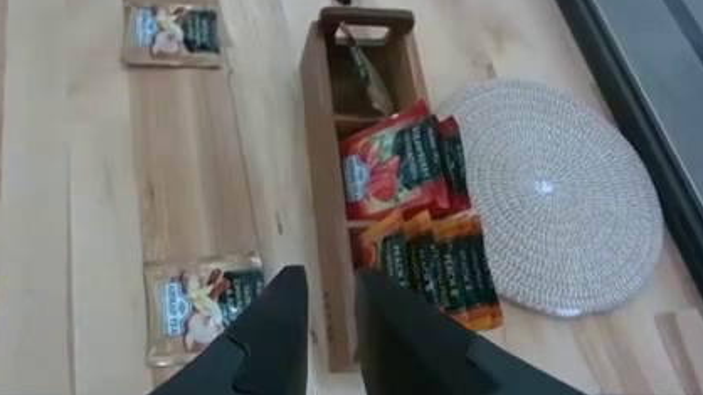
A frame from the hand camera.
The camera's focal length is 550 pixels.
camera depth of the spot at column 387, row 98 - 16.3 inches.
the spot at column 89, row 49 to the spot at column 599, row 54 straight line - 17.0 inches.
the spot at column 31, row 94 depth value - 14.3 inches.
depth order the spot at column 280, row 69 vs the spot at column 599, row 54 - farther - The spot at column 599, row 54.
